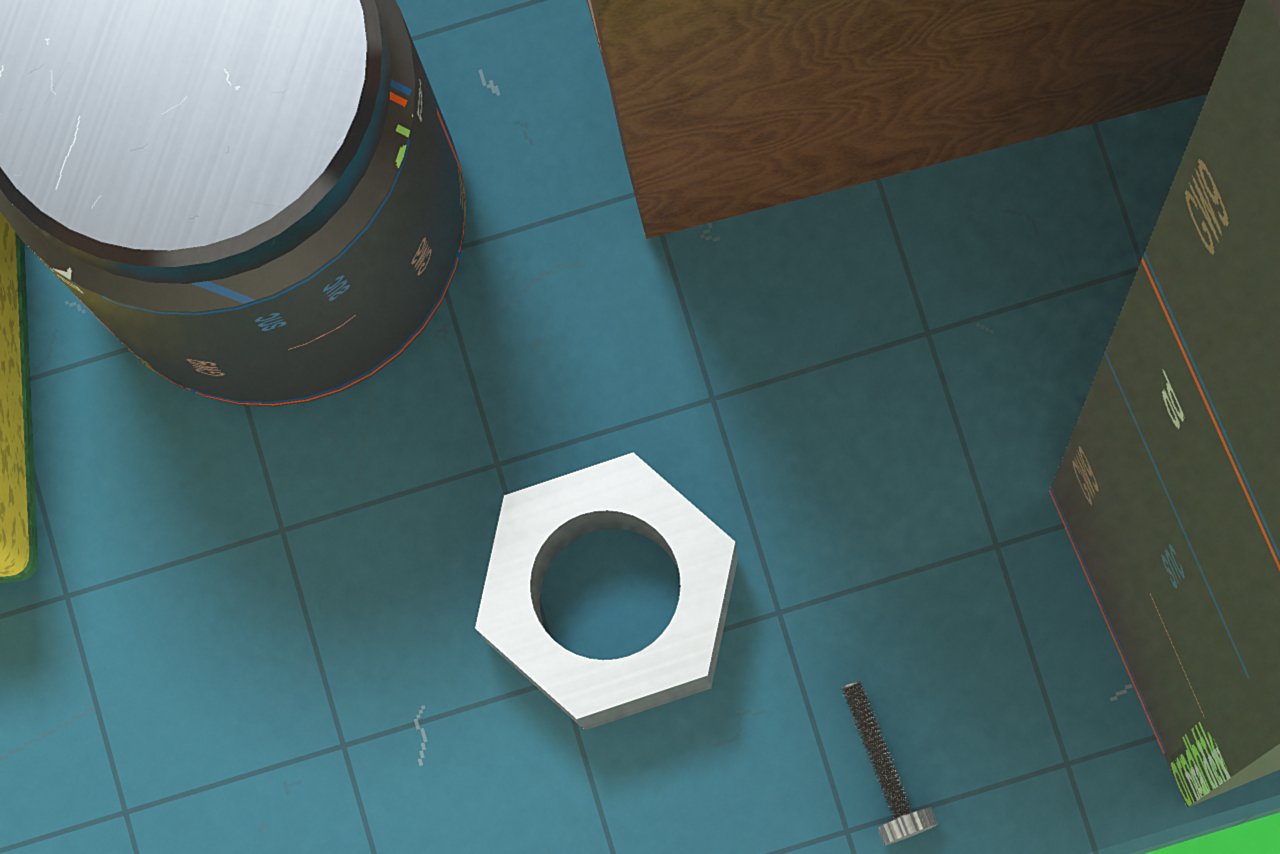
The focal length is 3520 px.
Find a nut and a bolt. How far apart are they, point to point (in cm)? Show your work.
Nut: pixel (574, 516), depth ≈ 57.3 cm
Bolt: pixel (885, 772), depth ≈ 57.7 cm
Offset in the image plane ≈ 6.6 cm
Depth offset = 57.7 − 57.3 = 0.4 cm
Total distance = √(offset in the image plane² + depth offset²) = √(6.6² + 0.4²) = 6.6 cm
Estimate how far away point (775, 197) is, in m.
0.60
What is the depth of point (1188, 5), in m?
0.54
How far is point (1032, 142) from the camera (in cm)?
60.1
